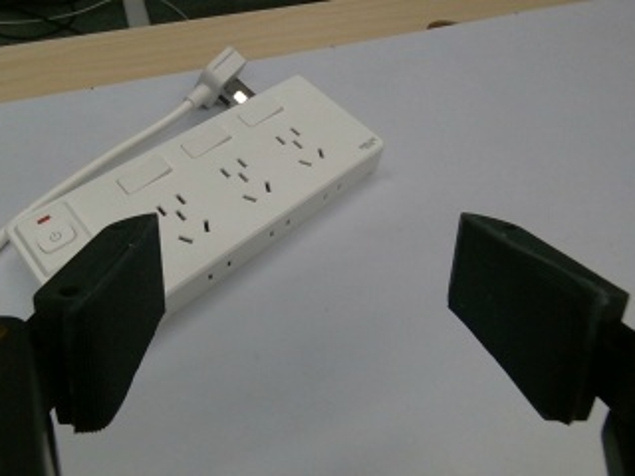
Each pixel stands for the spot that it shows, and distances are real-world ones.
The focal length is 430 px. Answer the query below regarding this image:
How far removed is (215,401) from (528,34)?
424mm

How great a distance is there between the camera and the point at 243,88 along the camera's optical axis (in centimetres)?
30.7

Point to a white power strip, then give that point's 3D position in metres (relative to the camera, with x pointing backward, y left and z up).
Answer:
[207,189], at (-0.241, 0.063, 0.028)

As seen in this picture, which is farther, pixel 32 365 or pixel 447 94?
pixel 447 94

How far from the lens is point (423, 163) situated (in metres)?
0.311

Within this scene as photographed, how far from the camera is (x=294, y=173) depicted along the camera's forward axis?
0.257m

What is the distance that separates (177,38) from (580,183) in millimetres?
348

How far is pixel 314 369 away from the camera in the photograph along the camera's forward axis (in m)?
0.222

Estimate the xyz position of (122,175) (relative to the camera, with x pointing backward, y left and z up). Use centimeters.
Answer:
(-23.7, 11.2, 3.6)

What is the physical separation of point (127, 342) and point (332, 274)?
0.583 feet

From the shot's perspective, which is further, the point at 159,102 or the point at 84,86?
the point at 84,86

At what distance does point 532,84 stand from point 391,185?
18.2cm

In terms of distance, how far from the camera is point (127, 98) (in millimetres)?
303

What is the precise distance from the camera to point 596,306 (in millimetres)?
73

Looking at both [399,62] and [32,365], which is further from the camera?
[399,62]

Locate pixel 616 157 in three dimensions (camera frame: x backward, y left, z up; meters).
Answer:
(-0.344, -0.224, 0.061)

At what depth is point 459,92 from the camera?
1.181ft

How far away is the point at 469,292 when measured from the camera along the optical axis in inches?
3.94
